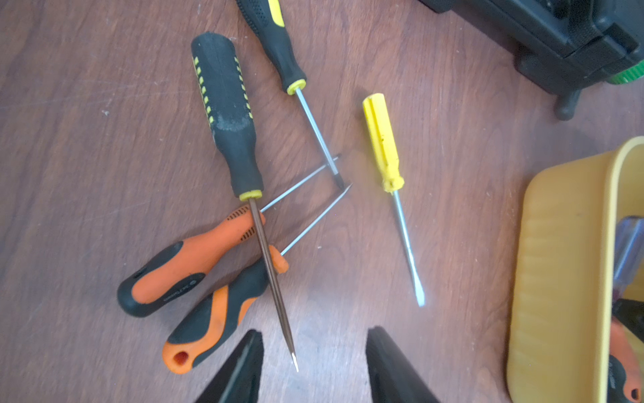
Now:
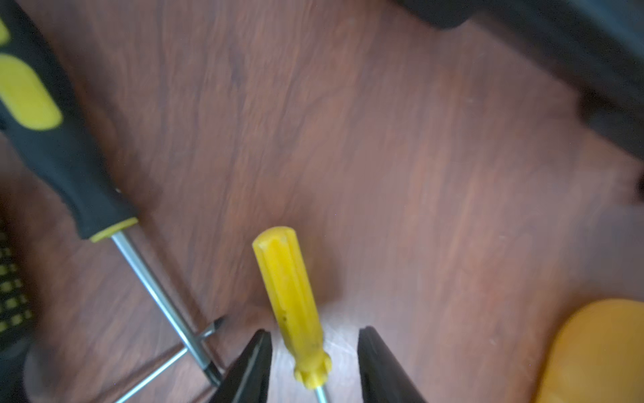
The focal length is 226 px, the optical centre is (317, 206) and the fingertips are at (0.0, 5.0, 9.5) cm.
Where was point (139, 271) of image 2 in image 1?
[307, 112]
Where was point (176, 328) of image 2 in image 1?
[323, 150]
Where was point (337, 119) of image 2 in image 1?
[393, 52]
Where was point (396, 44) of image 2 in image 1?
[419, 18]
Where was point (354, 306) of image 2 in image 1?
[408, 158]
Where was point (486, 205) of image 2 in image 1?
[473, 109]
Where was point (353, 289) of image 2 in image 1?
[407, 148]
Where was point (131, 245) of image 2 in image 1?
[301, 98]
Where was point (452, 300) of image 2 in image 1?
[462, 163]
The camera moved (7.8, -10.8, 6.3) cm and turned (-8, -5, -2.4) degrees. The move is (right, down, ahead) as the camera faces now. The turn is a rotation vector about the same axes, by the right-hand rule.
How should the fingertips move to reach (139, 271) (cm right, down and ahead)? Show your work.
Match in image 1: (307, 112)
Lens distortion: small, but non-square pixels can throw off triangulation
Depth ≈ 8.8 cm
Right of the camera = (x − centre x) × depth ÷ focal length = (139 − 317) × 8.8 ÷ 226 = -6.9 cm
Down from the camera = (y − centre y) × depth ÷ focal length = (271 − 206) × 8.8 ÷ 226 = 2.5 cm
Offset = (right, down, depth) − fingertips = (-6.9, 2.5, 8.8) − (0.0, 5.0, 9.5) = (-6.9, -2.5, -0.7) cm
Between the fingers? no
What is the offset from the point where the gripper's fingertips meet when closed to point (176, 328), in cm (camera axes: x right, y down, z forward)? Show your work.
Match in image 1: (323, 150)
Lens distortion: small
With the camera's turn undone = (323, 150) rotated by (8, 5, 2.4) degrees = (347, 115)
Parallax in y = 115 − 328 = -213 px
Pixels from centre = 115 − 206 = -91 px
Depth = (focal length × move down − pixels from centre × move ahead) ÷ parallax = (226 × (-10.8) − (-91) × 6.3) ÷ (-213) = (-2440.8 − (-573.3)) ÷ (-213) = -1867.5 ÷ (-213) = 8.8 cm
Right of the camera ≈ -5.5 cm
Down from the camera ≈ 4.5 cm
Offset = (right, down, depth) − fingertips = (-5.5, 4.5, 8.8) − (0.0, 5.0, 9.5) = (-5.5, -0.5, -0.7) cm
Between the fingers? no
